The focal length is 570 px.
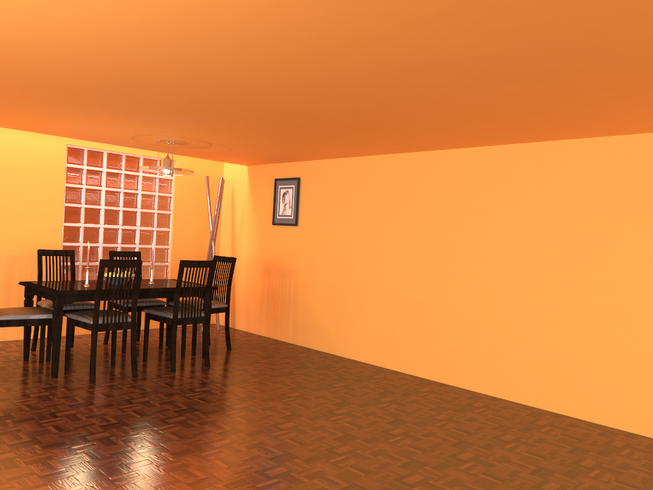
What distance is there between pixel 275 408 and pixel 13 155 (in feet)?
10.5

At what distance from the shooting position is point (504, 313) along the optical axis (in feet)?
12.5

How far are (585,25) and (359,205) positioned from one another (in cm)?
311

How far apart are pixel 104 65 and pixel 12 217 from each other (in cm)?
289

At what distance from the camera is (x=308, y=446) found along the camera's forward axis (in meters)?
2.75

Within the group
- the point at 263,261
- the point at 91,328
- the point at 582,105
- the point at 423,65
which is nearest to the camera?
the point at 423,65

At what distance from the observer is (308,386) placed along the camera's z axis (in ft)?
12.6

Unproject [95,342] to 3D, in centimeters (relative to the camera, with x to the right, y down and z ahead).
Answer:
(-150, 63, 366)

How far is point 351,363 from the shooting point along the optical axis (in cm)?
463

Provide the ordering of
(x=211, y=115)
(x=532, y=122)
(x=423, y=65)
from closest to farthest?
(x=423, y=65) < (x=532, y=122) < (x=211, y=115)

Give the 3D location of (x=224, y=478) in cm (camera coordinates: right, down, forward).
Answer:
(-42, 97, 234)

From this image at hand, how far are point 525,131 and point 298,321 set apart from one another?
109 inches

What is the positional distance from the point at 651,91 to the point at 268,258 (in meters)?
3.85

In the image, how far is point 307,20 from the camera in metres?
1.81

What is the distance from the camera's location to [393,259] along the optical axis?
4.50 meters

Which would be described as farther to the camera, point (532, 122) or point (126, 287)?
point (126, 287)

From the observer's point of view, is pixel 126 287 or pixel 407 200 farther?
pixel 407 200

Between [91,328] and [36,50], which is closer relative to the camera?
[36,50]

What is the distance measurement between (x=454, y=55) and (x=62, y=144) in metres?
4.06

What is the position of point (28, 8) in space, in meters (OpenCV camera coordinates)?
(-0.97, -0.77, 1.84)

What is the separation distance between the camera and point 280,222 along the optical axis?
5.47m

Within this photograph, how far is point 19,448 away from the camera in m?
2.54

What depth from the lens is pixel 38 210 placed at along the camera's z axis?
4887 mm
